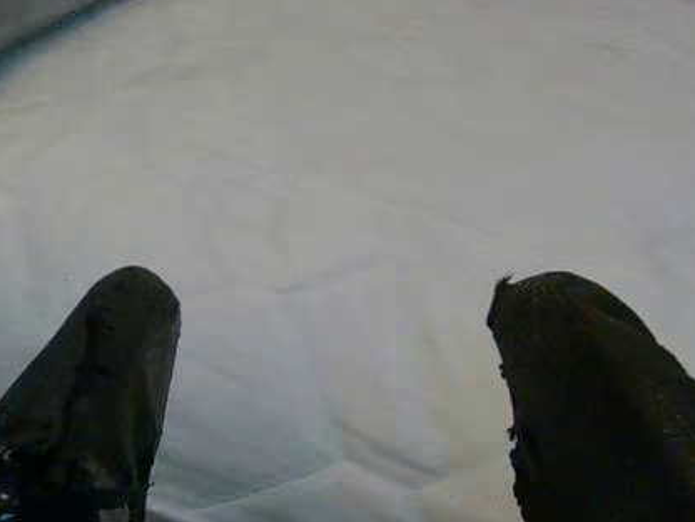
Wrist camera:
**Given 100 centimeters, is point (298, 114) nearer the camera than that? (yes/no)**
yes

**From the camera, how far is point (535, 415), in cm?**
9.0 centimeters

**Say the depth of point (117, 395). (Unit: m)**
0.071 meters

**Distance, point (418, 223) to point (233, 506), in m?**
0.204 meters

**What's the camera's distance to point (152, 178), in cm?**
44.6 centimeters

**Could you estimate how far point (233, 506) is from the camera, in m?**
0.352 meters

